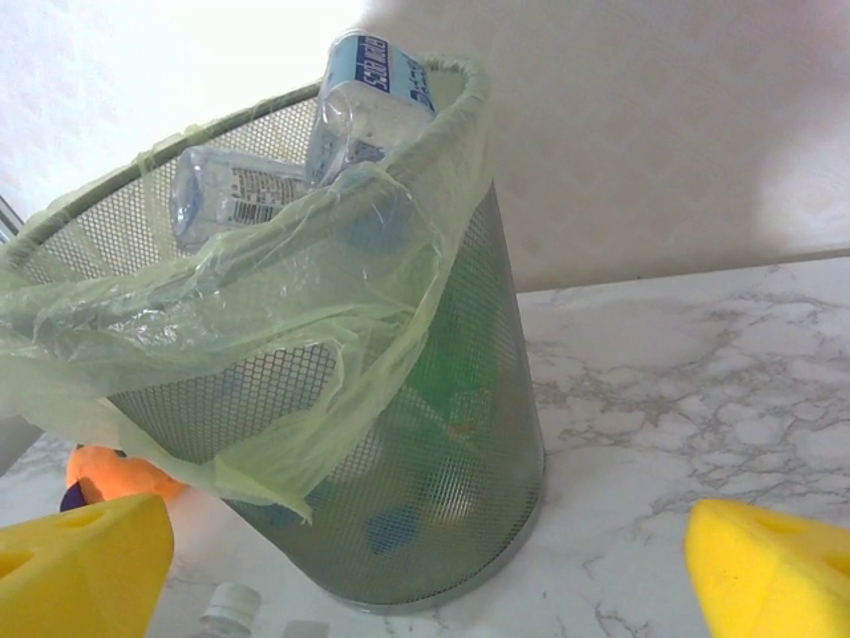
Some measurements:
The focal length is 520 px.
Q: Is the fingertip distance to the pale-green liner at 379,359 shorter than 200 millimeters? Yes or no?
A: yes
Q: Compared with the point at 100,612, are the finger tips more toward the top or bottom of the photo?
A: top
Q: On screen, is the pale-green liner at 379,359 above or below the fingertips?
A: above
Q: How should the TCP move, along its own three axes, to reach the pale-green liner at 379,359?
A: left 19 millimeters, down 24 millimeters, forward 106 millimeters
